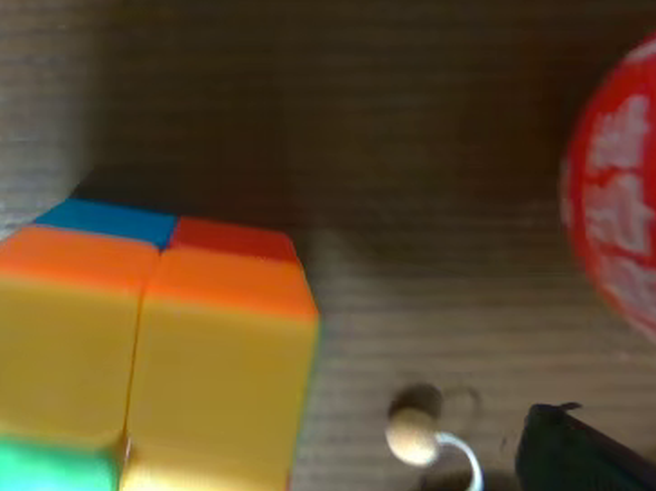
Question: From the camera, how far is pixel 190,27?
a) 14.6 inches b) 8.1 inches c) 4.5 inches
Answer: c) 4.5 inches

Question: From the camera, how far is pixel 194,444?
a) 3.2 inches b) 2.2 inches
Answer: a) 3.2 inches

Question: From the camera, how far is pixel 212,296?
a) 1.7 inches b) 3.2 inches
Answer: b) 3.2 inches

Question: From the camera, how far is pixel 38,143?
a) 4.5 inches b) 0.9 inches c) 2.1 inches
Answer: a) 4.5 inches

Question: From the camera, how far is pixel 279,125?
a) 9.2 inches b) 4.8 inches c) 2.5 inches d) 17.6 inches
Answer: b) 4.8 inches

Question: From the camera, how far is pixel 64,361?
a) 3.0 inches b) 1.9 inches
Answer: a) 3.0 inches

